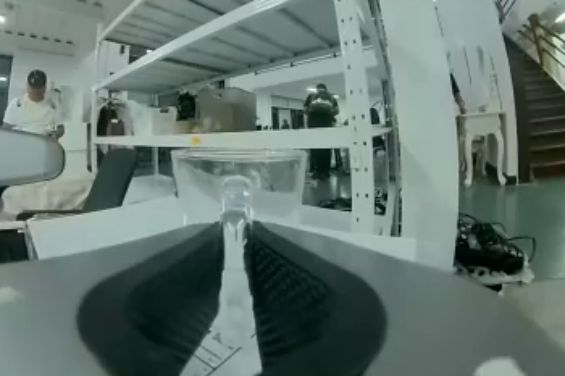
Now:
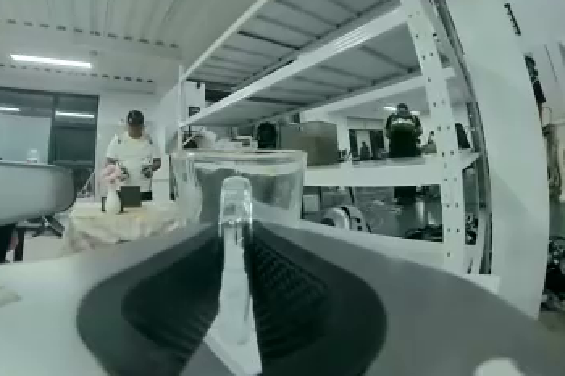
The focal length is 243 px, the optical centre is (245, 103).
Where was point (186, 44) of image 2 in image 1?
[110, 3]
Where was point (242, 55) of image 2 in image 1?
[165, 16]
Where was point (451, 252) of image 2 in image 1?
[359, 218]
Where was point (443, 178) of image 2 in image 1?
[352, 141]
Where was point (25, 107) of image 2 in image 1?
out of view
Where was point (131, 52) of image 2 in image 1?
[50, 7]
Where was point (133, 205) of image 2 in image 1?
hidden
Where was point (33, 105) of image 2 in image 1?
out of view
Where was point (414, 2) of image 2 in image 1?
out of view
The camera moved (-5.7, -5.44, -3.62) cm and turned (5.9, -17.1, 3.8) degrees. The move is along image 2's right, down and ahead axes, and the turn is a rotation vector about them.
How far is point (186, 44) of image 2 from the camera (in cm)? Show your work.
Same point in image 1: (110, 3)
Lens distortion: too large to triangulate
Estimated depth ≈ 359.0 cm
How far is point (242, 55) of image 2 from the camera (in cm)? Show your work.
Same point in image 1: (165, 16)
Lens distortion: small
Corrected for the turn = (165, 16) rotated by (-5.9, 17.1, -3.8) degrees = (237, 50)
Disparity in x = 237 - 242 = -5 px, too small to triangulate
Estimated depth ≈ 175.4 cm
